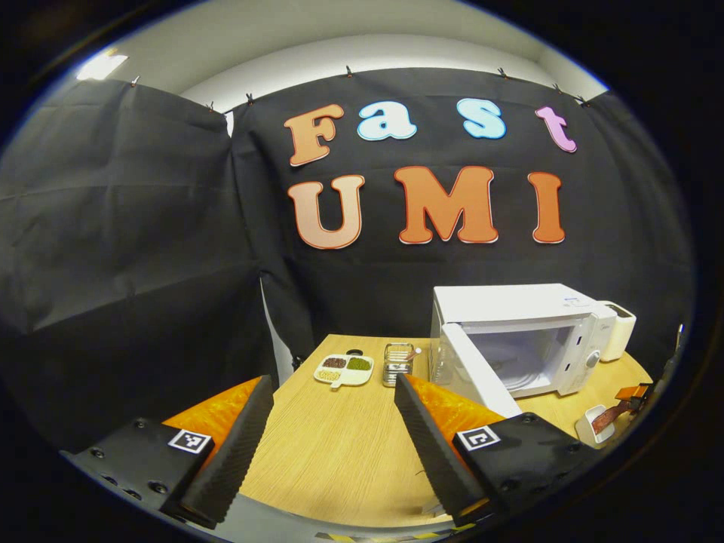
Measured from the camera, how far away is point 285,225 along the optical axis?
40.33 inches

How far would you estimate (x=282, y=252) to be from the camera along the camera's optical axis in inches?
42.58

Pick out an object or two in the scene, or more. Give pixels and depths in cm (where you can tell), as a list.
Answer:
- metal basket [398, 362]: 60.9 cm
- white microwave [525, 332]
- wooden table [336, 445]: 36.0 cm

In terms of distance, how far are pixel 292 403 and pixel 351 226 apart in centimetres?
71.9

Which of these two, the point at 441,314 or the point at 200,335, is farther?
the point at 200,335

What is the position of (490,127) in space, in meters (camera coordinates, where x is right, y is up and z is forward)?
(0.532, 0.632, 0.690)

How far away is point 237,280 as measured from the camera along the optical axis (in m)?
0.912

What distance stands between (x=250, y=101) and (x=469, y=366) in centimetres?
156.4

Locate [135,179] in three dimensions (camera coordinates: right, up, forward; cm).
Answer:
(-72.5, 36.1, 47.2)

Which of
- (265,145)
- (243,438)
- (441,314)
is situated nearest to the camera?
(243,438)

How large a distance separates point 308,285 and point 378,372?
0.572 meters

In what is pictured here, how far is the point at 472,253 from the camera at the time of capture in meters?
0.817

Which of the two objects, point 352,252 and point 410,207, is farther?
point 352,252

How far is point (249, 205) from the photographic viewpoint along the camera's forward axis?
1.016m

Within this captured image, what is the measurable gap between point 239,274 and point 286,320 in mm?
368

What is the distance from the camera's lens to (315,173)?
911 millimetres

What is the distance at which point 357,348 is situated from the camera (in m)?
0.814

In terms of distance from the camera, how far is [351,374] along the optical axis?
621 millimetres
